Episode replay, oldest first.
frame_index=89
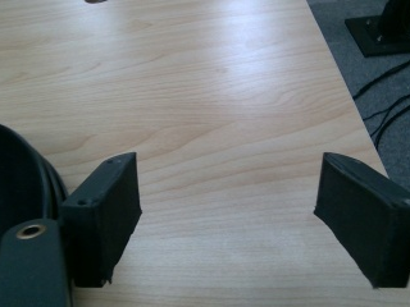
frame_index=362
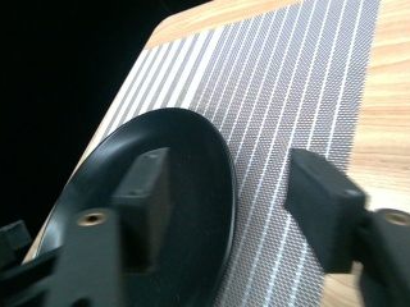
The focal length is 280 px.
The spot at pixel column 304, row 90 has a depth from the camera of 20 cm.
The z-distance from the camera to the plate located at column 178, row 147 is 23 cm.
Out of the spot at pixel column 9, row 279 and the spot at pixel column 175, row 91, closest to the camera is the spot at pixel column 9, row 279.
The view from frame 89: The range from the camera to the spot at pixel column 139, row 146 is 21 cm.
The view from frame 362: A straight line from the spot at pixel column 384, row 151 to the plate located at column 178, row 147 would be 15 cm long.
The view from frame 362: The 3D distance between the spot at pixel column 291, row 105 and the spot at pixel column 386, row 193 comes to 9 cm.
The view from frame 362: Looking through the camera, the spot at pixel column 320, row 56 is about 20 cm away.
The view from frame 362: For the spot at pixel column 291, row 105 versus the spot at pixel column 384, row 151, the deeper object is the spot at pixel column 291, row 105.
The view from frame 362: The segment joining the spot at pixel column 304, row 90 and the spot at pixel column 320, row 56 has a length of 3 cm.
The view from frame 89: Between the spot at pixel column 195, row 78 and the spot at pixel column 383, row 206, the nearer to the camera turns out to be the spot at pixel column 383, row 206.
